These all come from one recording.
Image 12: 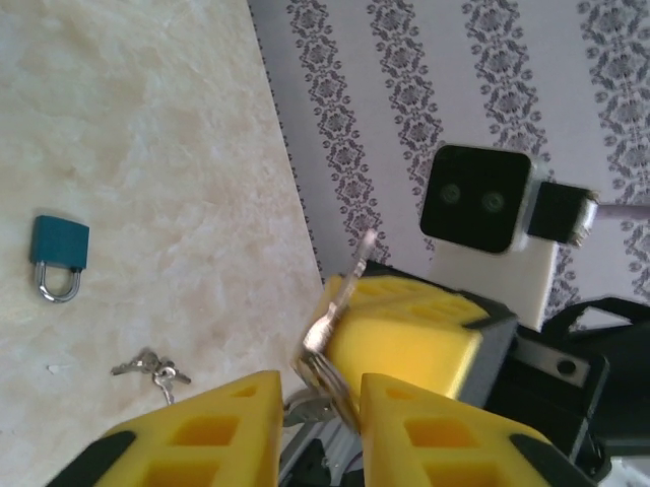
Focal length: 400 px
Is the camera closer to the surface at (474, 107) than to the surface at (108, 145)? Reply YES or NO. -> NO.
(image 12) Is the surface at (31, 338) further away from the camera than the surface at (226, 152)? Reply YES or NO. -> NO.
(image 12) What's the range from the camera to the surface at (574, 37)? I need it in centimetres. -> 53.2
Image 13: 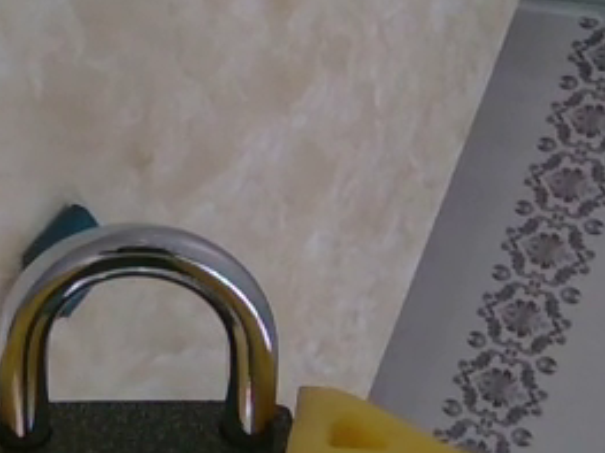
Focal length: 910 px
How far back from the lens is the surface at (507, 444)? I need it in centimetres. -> 77.3
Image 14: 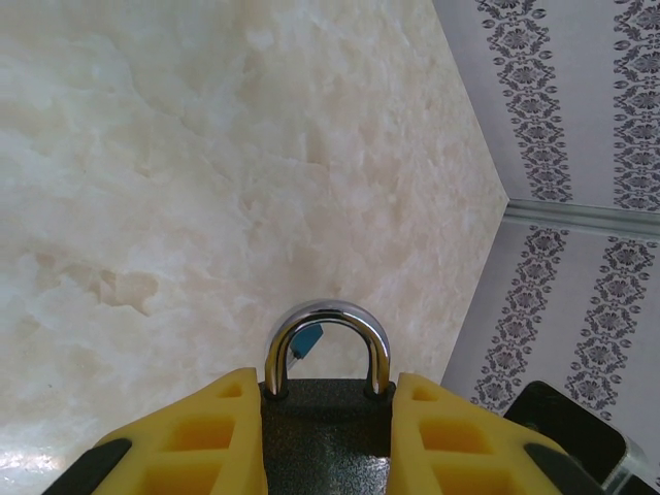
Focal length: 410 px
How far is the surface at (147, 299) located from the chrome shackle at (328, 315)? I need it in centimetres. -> 23.1
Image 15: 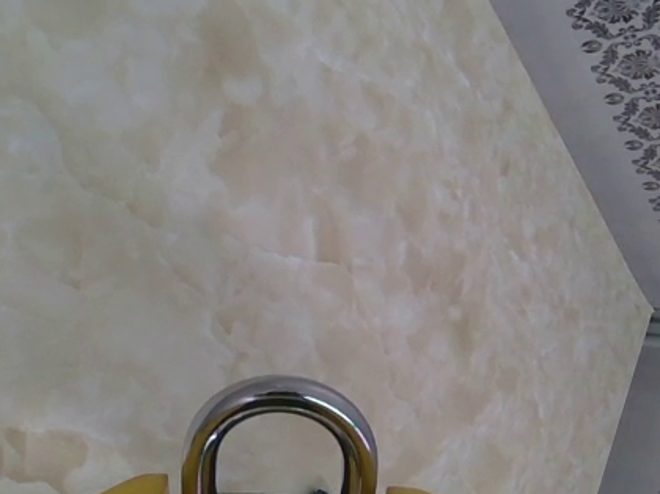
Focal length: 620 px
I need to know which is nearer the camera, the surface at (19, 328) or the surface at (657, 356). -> surface at (19, 328)
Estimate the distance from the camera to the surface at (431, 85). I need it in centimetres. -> 44.6
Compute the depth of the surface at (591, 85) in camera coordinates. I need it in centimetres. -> 55.7
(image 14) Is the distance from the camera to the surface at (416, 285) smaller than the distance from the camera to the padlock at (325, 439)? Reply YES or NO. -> NO.
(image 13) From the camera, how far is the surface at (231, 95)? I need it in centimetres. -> 46.9
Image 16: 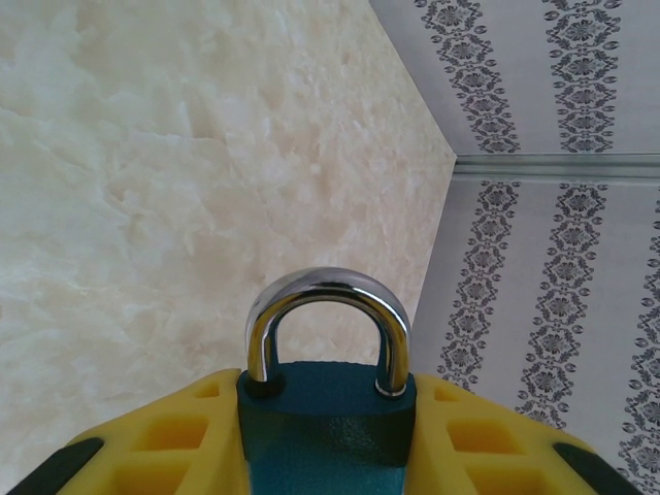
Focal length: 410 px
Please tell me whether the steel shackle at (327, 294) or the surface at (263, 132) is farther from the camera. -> surface at (263, 132)
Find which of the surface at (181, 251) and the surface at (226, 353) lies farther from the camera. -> surface at (226, 353)
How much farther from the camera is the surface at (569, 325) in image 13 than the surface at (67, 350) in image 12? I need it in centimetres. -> 48.9
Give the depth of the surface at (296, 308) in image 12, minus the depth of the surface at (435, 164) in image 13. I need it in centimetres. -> -15.3
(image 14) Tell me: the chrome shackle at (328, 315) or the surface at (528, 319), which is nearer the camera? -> chrome shackle at (328, 315)
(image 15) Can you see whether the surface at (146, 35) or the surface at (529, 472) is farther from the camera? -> surface at (529, 472)
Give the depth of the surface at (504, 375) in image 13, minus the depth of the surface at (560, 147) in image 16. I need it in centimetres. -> 12.0
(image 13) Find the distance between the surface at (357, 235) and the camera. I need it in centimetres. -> 65.4
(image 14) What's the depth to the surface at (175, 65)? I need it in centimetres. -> 26.0
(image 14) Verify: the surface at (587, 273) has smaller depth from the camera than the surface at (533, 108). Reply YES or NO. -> NO.
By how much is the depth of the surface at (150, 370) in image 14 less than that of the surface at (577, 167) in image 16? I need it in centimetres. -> 39.0
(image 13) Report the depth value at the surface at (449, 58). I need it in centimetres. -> 70.9
